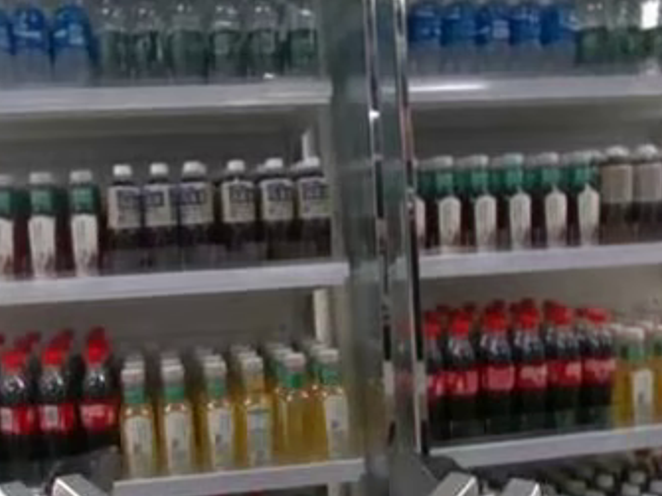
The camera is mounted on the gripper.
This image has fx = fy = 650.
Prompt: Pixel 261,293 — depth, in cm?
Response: 150.5 cm, roughly.

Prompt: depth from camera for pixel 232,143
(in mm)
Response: The camera is 1459 mm from pixel 232,143.

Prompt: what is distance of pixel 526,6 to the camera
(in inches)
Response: It's about 56.7 in away.

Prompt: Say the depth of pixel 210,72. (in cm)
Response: About 124.9 cm.

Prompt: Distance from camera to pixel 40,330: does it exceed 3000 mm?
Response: no

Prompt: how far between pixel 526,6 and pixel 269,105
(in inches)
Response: They're about 22.9 in apart.

